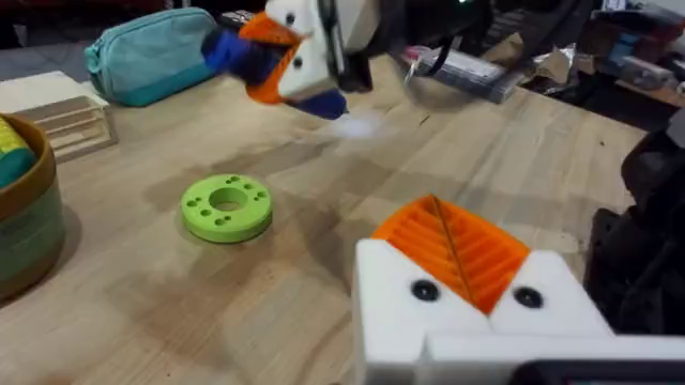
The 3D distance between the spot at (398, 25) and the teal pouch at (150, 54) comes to 388 millimeters.
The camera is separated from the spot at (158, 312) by 307 millimeters.
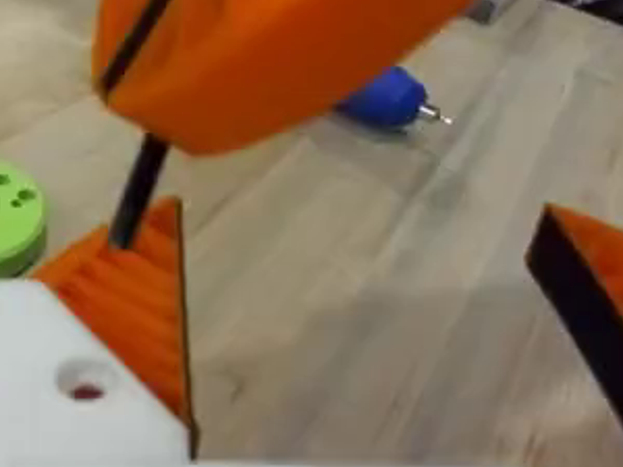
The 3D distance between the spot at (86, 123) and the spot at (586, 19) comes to 615 millimeters.
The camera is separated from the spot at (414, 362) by 404 millimeters.
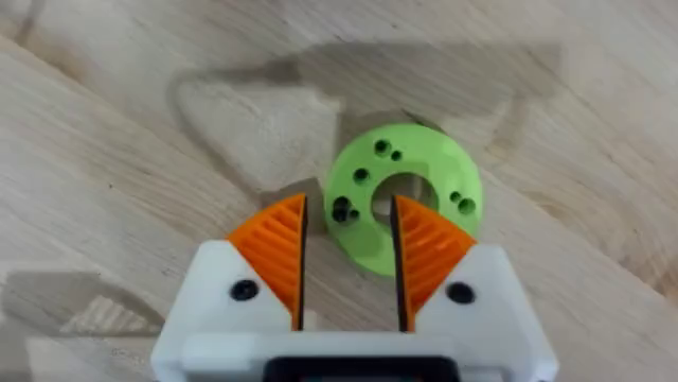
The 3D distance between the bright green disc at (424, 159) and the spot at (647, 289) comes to 180 millimeters.
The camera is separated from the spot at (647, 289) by 252 millimeters.
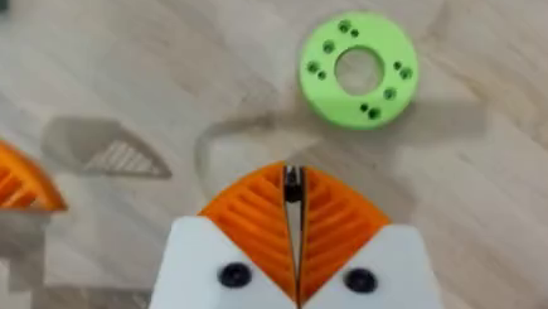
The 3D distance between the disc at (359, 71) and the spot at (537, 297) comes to 235 millimeters.
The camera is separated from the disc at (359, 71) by 359 millimeters.
